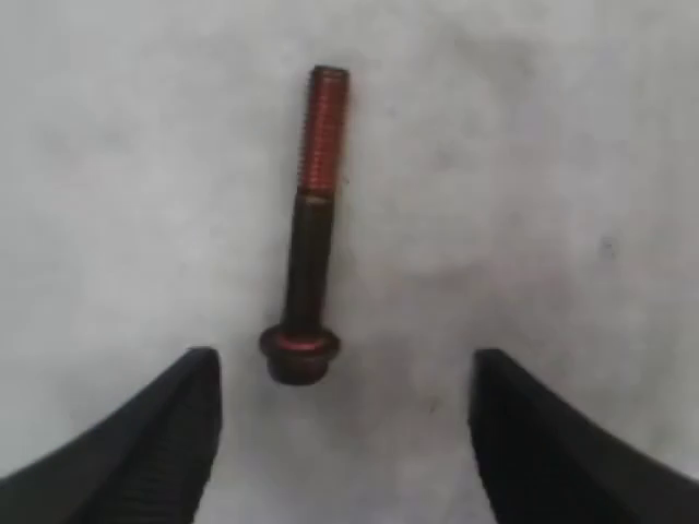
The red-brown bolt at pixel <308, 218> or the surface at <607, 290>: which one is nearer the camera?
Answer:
red-brown bolt at pixel <308, 218>
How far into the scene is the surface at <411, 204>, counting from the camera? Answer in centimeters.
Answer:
13.7
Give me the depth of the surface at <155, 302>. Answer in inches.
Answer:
5.5
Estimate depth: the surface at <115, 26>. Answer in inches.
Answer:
4.7
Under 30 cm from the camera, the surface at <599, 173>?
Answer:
Yes.
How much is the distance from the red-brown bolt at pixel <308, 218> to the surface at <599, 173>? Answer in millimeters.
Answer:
76
